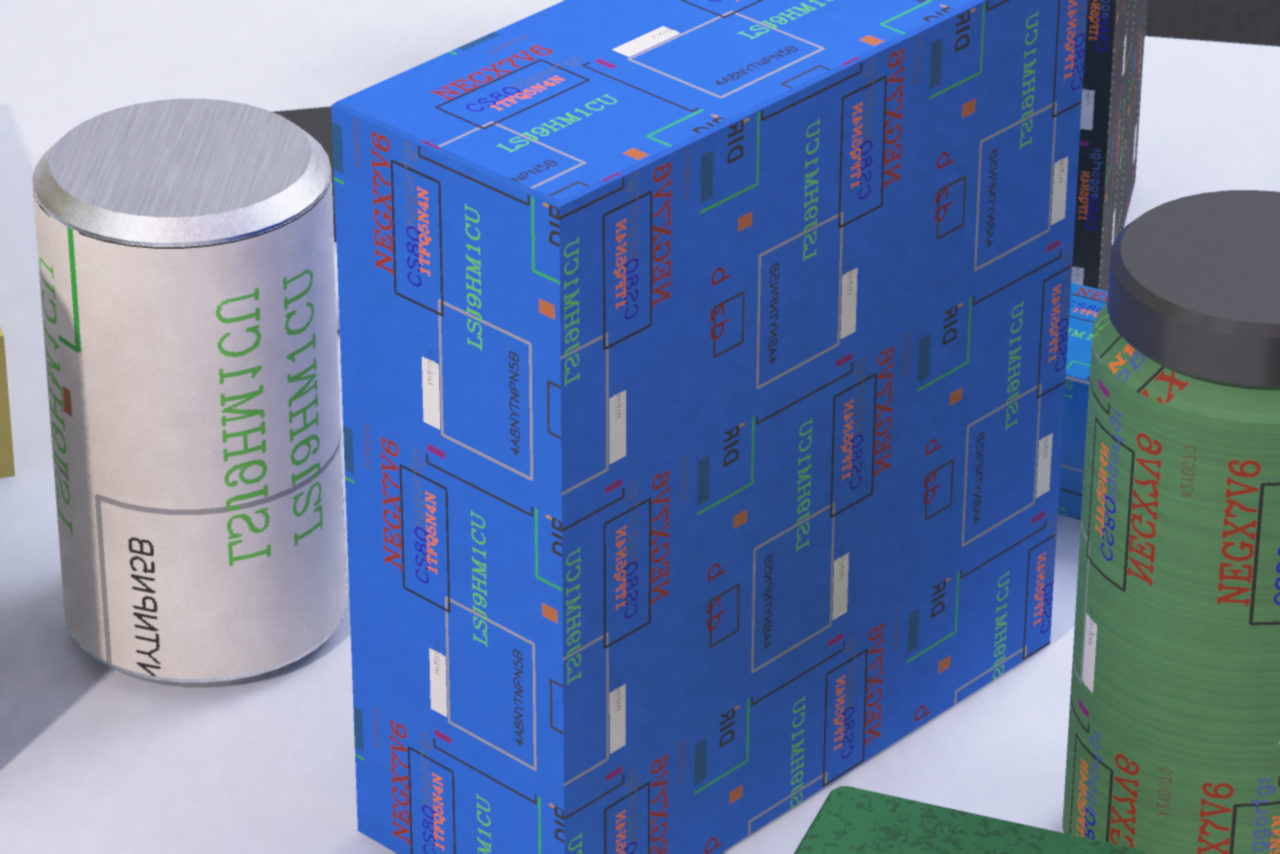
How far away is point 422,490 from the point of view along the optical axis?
0.922 meters

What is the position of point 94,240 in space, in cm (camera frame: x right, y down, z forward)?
(-11.8, -4.0, 97.6)

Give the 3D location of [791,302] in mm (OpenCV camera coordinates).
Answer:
(31, -26, 925)

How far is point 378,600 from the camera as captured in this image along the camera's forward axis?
947 millimetres

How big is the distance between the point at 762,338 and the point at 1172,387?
8.6 cm

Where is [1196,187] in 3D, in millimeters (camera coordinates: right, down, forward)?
(155, -66, 1250)

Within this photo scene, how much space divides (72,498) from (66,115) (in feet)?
0.948

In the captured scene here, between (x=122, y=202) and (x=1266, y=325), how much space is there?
10.09 inches

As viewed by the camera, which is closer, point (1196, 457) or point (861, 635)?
point (1196, 457)

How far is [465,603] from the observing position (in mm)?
926

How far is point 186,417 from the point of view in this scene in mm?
994

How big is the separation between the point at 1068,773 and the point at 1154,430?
0.331 feet

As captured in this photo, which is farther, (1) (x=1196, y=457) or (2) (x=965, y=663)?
(2) (x=965, y=663)

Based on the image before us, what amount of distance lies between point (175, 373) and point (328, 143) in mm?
275

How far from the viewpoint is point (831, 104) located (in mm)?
911

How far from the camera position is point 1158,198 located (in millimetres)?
1244

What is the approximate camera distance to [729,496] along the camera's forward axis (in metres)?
0.933

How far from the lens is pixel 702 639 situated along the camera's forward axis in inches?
37.18

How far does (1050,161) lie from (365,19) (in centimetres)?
40.8

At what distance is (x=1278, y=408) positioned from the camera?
2.912 feet

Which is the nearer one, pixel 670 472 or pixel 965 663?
pixel 670 472
